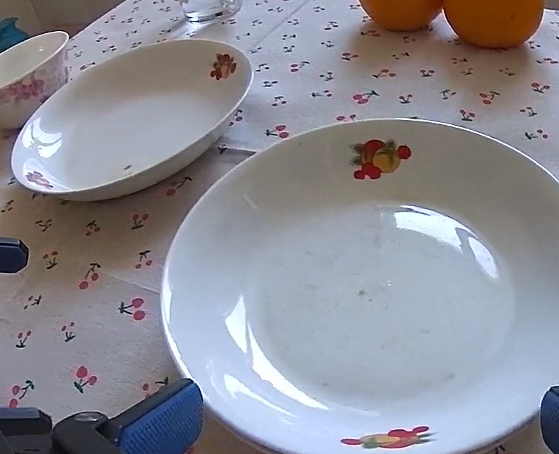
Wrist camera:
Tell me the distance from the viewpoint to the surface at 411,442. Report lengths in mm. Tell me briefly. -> 149 mm or so.
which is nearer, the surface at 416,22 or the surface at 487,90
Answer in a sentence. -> The closer one is the surface at 487,90.
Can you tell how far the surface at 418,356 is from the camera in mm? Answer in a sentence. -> It's roughly 200 mm from the lens.
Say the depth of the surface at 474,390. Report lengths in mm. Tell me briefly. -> Maybe 172 mm.
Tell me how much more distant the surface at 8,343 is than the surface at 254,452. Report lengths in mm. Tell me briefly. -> About 69 mm further away.
